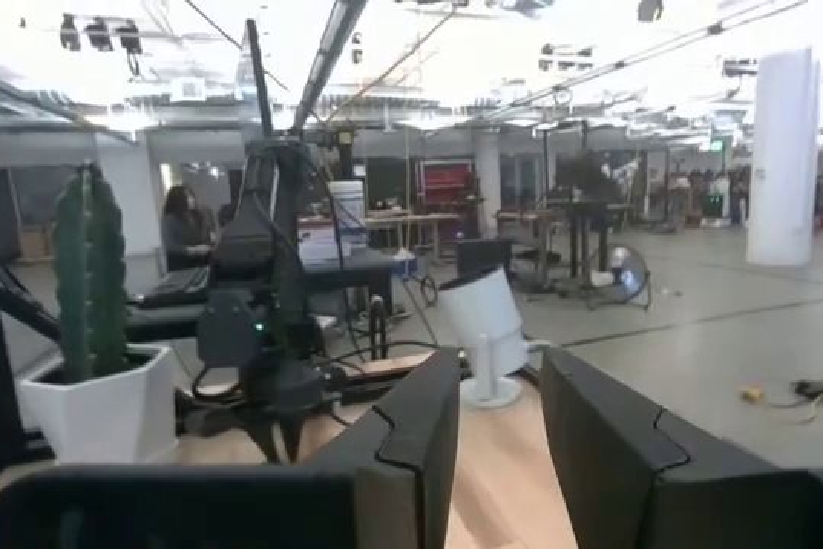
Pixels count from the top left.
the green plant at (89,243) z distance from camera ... 535mm
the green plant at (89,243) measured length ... 233mm
